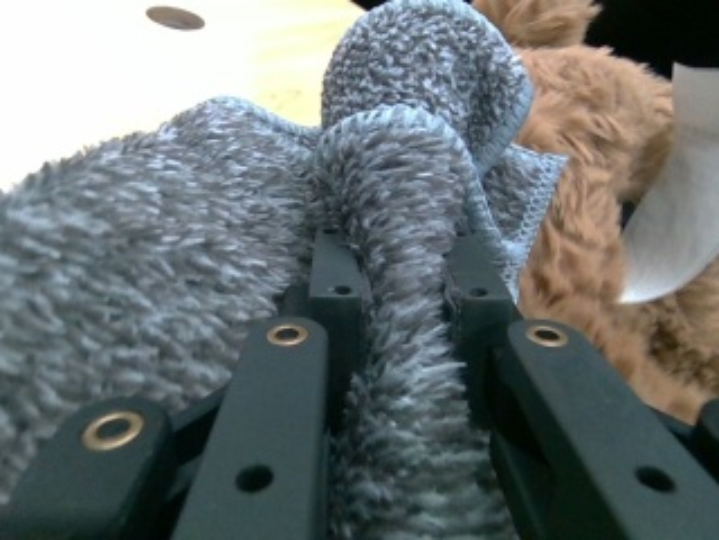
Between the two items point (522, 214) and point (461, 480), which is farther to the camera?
point (522, 214)

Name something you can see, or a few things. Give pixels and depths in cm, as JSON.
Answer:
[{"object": "grey fleecy cloth", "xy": [108, 280], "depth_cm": 9.1}]

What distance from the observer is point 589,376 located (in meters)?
0.07

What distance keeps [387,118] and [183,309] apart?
0.06 metres

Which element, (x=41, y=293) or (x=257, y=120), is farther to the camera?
(x=257, y=120)

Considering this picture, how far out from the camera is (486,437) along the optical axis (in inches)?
3.15

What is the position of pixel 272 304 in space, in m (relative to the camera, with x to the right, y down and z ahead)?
(-0.018, 0.007, 0.102)

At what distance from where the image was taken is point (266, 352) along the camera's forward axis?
0.236ft

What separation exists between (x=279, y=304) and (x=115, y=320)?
3.1cm

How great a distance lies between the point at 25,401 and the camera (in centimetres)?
8.0

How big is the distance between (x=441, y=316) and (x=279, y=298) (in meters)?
0.03

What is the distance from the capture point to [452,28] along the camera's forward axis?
12.2 cm

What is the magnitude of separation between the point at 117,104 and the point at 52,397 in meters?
0.28

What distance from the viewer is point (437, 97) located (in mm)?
116

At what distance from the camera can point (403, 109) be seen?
0.11 metres

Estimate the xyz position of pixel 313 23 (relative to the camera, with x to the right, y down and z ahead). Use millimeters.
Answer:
(-48, -256, 505)

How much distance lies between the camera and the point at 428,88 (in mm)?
115

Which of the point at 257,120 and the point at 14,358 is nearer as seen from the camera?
the point at 14,358
